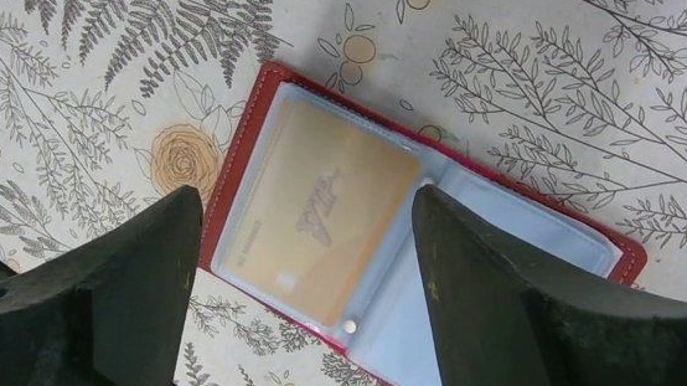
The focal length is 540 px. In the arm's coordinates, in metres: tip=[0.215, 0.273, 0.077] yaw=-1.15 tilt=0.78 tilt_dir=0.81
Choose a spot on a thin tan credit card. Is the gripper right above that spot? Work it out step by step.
Thin tan credit card: pixel (335, 178)
Spot straight below the gripper: (366, 153)
Offset right in the picture ≈ -0.013 m
Offset up in the picture ≈ -0.011 m
Picture right, in the arm's axes = (cos(yaw), sin(yaw)) = (cos(-1.15), sin(-1.15)) = (0.408, -0.913)
Picture up, in the arm's axes = (-sin(yaw), cos(yaw)) = (0.913, 0.408)
Move = offset right × picture right + offset up × picture up = -0.013 × (0.408, -0.913) + (-0.011) × (0.913, 0.408) = (-0.015, 0.007) m
Goal = tip + move = (0.215, 0.273) + (-0.015, 0.007) = (0.200, 0.280) m
Distance to move = √((-0.015)² + 0.007²) = 0.017 m
Lined up (within 0.02 m)? 0.017 < 0.02, so yes
